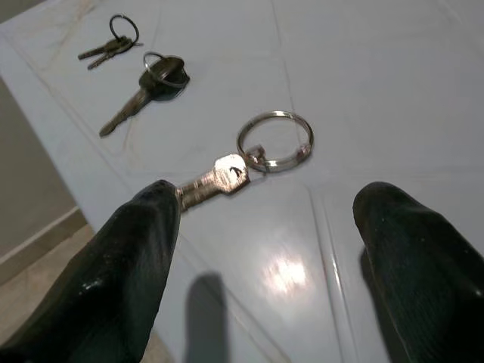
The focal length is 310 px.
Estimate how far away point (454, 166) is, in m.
0.14
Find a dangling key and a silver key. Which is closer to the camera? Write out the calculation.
Dangling key: at (169, 68), depth ≈ 21.4 cm
Silver key: at (228, 177), depth ≈ 16.1 cm
Depths: 16.1 < 21.4
Answer: silver key
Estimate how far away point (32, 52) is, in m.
0.32
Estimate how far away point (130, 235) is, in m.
0.07
